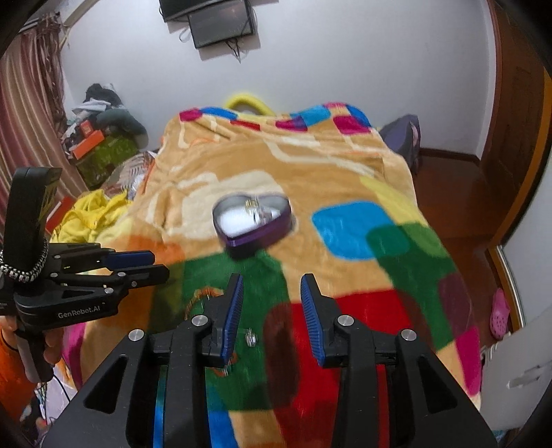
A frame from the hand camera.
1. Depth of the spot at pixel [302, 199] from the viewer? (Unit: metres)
about 0.307 m
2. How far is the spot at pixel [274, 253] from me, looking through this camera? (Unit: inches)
about 9.4 in
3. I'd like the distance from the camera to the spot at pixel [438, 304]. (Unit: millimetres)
about 159 mm
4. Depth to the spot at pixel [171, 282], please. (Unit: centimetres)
about 22.6 cm
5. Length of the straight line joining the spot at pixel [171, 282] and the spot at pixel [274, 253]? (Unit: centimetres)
about 12.6 cm
